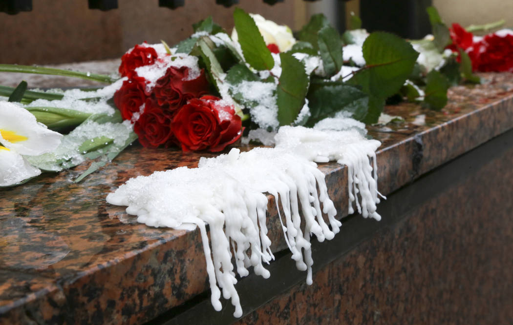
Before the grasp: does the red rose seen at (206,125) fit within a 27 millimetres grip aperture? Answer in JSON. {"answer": false}
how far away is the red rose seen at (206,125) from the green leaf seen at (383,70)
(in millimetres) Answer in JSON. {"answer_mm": 185}
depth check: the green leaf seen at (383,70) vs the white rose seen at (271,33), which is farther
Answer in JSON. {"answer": "white rose"}
